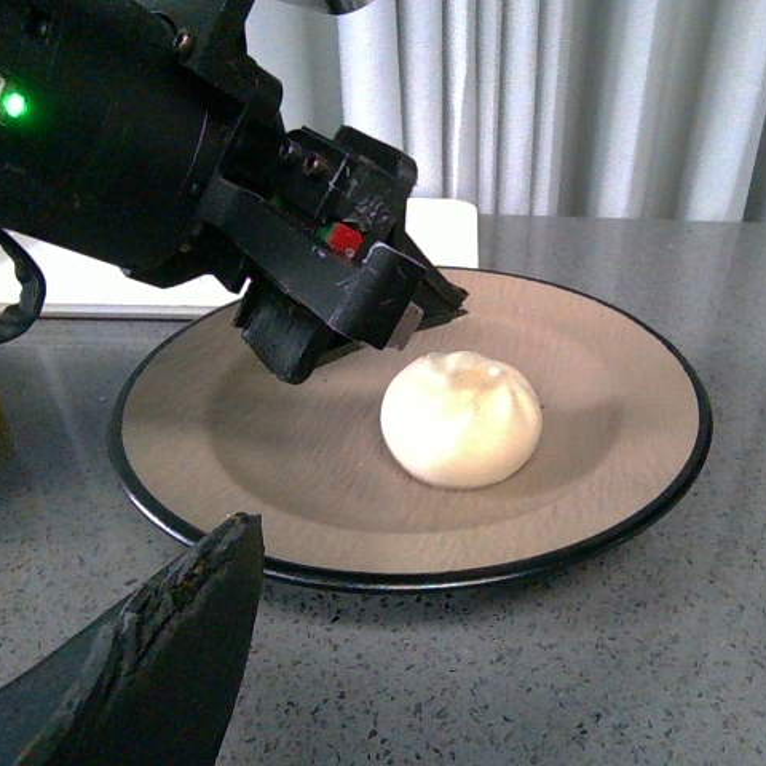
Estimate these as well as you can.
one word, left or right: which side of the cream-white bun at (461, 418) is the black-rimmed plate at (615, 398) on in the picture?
right
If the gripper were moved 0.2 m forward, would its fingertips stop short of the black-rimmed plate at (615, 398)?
no
